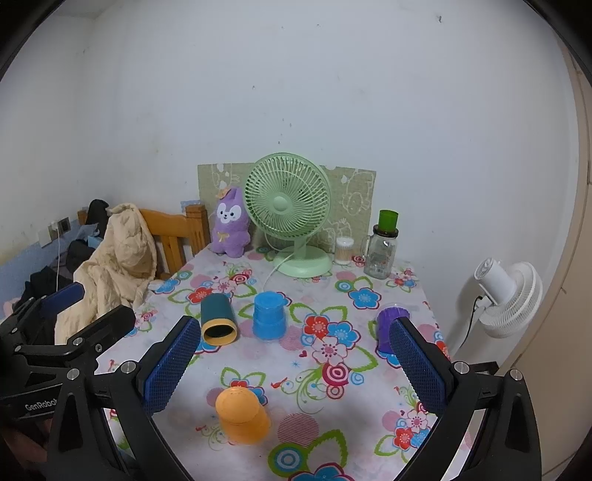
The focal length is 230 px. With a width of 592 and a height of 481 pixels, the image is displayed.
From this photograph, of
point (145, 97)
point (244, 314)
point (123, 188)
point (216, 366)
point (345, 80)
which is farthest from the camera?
point (123, 188)

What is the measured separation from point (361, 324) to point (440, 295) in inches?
20.78

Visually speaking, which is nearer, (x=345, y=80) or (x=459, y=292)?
(x=345, y=80)

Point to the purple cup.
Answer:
(390, 326)

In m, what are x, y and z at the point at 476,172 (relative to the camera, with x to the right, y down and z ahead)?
(0.609, -0.270, 0.541)

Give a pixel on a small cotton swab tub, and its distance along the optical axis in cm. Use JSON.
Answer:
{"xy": [344, 251], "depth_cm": 67.2}

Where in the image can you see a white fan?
[508,295]

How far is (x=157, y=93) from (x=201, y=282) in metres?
0.76

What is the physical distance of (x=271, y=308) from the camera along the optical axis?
0.39 meters

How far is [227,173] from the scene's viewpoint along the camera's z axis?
71.7 centimetres

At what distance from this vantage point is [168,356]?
2.87 inches

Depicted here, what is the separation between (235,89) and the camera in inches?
22.84

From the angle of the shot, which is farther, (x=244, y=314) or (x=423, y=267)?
(x=423, y=267)

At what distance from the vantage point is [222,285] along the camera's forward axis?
0.58 metres

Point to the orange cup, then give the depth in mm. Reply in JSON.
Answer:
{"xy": [242, 414], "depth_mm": 207}

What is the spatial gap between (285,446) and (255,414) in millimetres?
88

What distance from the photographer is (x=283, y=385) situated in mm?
326

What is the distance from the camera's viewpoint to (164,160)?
0.73 m

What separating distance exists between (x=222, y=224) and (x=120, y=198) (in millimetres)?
651

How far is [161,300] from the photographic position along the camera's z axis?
499 millimetres

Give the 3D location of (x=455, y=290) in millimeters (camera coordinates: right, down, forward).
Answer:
(643, 147, 733)
